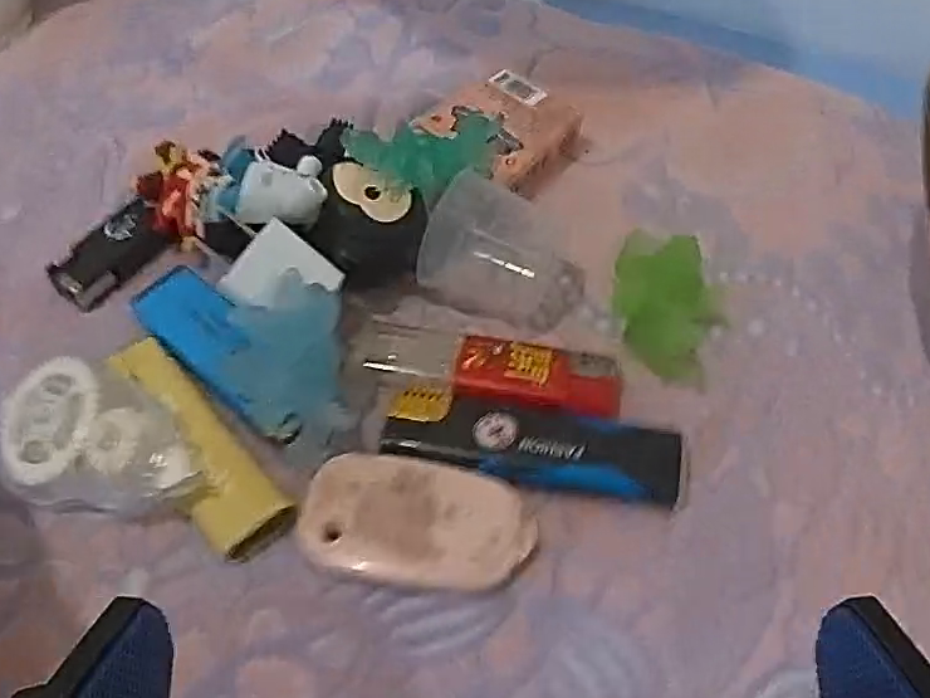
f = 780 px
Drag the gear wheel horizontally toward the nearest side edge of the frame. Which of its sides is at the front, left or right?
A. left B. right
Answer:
A
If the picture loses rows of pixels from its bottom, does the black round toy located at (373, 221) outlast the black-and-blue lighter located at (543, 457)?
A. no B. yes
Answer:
B
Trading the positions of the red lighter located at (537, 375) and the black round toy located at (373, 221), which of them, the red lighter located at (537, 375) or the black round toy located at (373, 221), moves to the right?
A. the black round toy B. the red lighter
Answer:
A
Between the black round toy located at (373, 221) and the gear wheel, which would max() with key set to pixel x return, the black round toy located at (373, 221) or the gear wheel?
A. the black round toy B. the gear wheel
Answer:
A
